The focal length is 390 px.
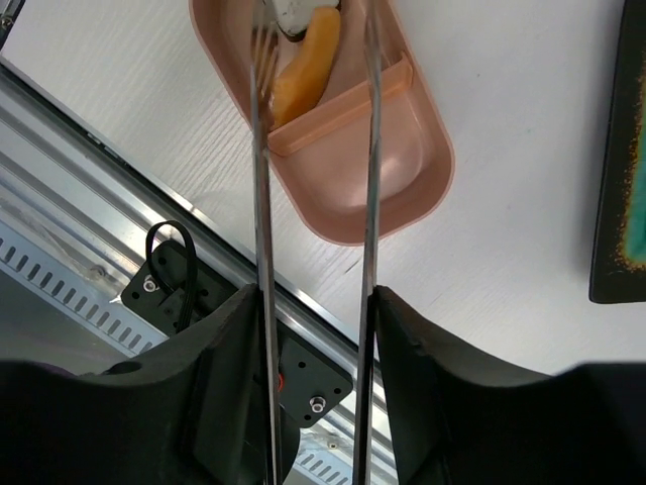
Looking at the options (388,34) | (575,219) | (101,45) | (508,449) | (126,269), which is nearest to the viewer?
(508,449)

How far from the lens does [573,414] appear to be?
39 mm

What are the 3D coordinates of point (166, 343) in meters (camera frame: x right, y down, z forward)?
(-0.037, 0.023, 0.092)

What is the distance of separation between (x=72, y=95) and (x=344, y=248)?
0.723ft

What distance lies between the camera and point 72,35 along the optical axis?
10.12 inches

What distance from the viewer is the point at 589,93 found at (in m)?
0.258

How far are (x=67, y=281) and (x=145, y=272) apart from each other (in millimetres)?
70

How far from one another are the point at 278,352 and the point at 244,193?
13.4 centimetres

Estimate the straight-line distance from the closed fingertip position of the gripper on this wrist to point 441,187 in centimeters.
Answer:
13.4

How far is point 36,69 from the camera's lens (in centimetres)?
26.5

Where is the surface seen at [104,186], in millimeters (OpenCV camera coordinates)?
(-164, -45, 292)

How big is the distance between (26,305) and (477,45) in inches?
15.76

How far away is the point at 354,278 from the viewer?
0.310 m

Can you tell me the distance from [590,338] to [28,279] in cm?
46.5

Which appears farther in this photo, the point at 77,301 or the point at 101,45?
the point at 77,301

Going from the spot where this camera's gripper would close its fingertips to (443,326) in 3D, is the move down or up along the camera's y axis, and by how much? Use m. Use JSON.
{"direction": "down", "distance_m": 0.047}

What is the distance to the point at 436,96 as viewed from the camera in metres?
0.263

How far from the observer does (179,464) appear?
0.068 metres

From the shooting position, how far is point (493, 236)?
0.967 feet

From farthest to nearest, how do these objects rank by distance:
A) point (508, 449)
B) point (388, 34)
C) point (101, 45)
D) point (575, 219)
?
point (575, 219) > point (101, 45) > point (388, 34) > point (508, 449)

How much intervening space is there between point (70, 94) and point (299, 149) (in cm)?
16.4

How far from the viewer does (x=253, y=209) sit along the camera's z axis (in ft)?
0.963

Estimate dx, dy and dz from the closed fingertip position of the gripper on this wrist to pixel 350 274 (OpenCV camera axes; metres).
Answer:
(0.022, 0.003, 0.160)

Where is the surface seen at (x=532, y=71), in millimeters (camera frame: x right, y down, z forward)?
(136, -114, 255)

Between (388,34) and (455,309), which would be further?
(455,309)

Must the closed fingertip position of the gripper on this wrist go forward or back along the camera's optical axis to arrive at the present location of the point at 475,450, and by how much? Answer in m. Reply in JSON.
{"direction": "back", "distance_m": 0.090}

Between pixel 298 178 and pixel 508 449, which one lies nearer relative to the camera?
pixel 508 449
